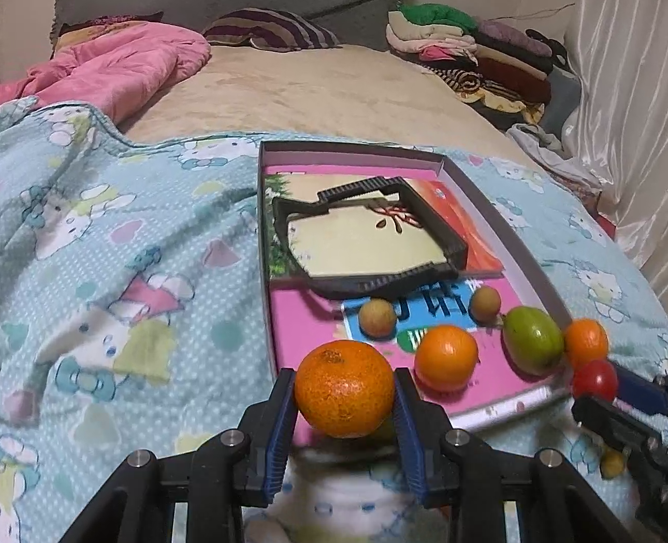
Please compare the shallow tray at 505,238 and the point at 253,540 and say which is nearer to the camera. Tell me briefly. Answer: It looks like the point at 253,540 is nearer.
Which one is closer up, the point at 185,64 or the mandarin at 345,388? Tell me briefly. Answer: Should be the mandarin at 345,388.
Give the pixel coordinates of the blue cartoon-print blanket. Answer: 91,269
